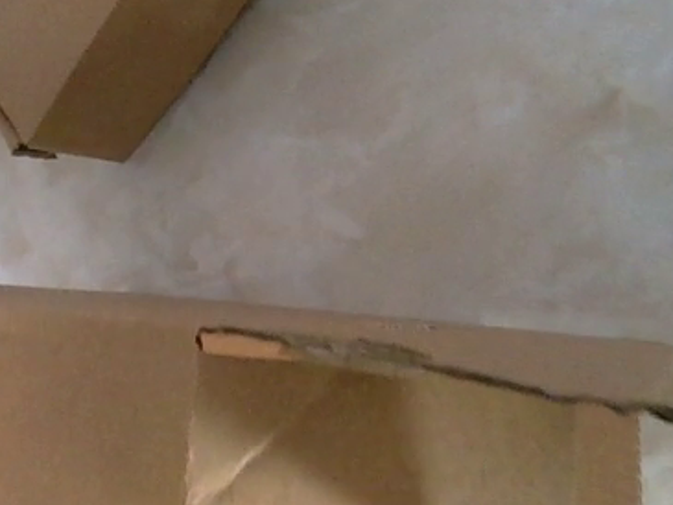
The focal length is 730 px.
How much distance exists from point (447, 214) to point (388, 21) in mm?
67

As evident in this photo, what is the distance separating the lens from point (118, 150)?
281 millimetres

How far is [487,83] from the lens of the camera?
0.231m

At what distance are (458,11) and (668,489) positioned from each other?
6.00 inches

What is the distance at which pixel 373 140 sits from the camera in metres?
0.247

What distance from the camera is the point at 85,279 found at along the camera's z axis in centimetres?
30.2

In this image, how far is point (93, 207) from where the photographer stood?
30.0cm

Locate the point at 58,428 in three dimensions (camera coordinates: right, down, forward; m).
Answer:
(-0.044, 0.028, 0.110)

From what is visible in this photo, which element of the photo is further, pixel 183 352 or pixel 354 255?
pixel 354 255

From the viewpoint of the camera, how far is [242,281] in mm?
268

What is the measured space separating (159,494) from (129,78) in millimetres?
186

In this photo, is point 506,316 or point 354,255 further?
point 354,255

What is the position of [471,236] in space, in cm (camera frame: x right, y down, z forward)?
(4.1, -0.5, 23.3)

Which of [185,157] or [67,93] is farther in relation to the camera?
[185,157]

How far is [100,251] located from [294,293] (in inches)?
3.71

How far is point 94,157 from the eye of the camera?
0.907ft

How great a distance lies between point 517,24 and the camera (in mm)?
228

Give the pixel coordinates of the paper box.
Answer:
(391, 376)
